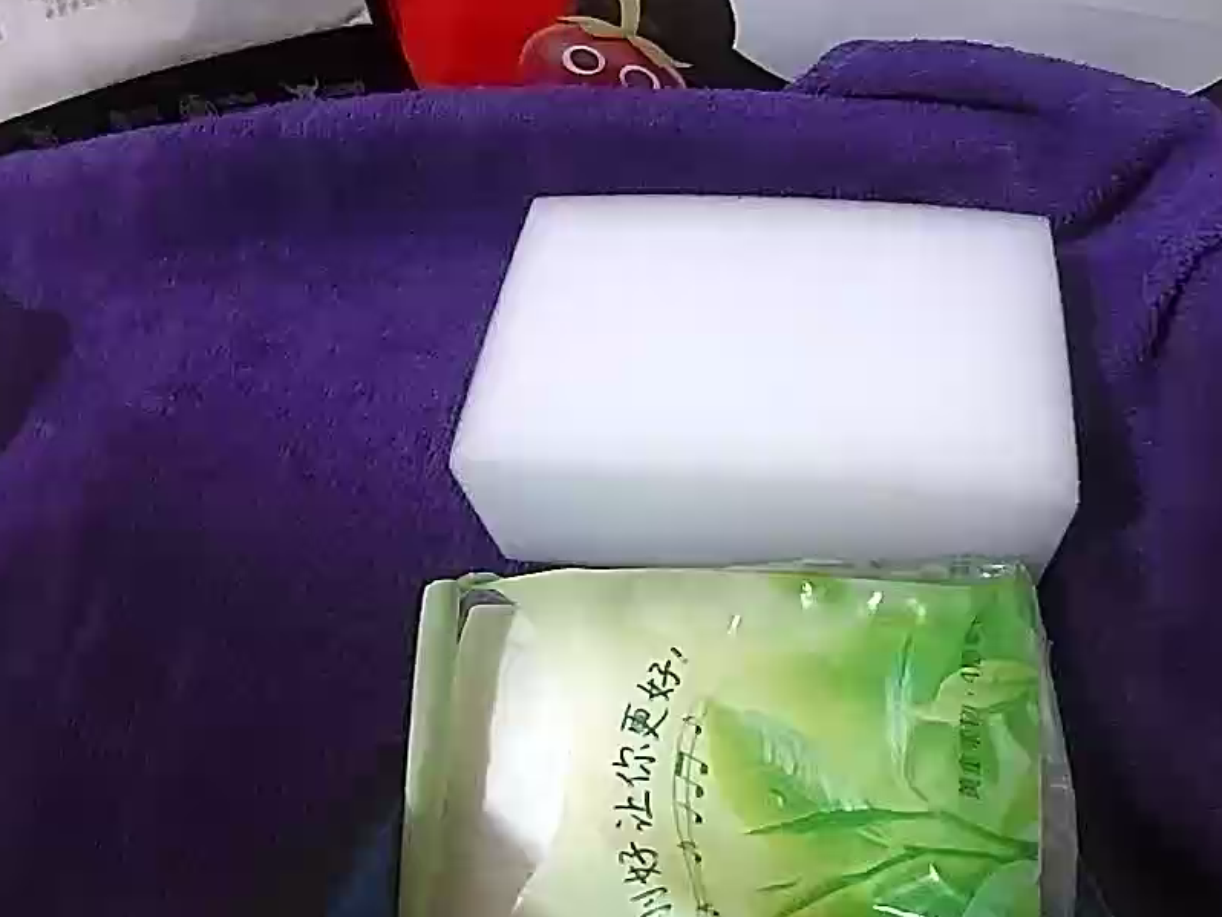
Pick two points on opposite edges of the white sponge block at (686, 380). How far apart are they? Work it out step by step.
Physical size ≈ 7.9 cm
Endpoints: (472, 379), (1070, 383)
Size in pixels = √((1070 - 472)² + (383 - 379)²) = 598 px
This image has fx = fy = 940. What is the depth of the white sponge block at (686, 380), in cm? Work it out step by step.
Distance from the camera = focal length · physical size / size in pixels = 940 · 7.9 / 598 = 12.4 cm
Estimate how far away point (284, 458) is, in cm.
15.7
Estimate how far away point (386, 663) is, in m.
0.137
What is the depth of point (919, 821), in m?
0.090
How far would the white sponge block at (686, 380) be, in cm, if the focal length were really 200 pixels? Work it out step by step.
Distance from the camera = focal length · physical size / size in pixels = 200 · 7.9 / 598 = 2.6 cm
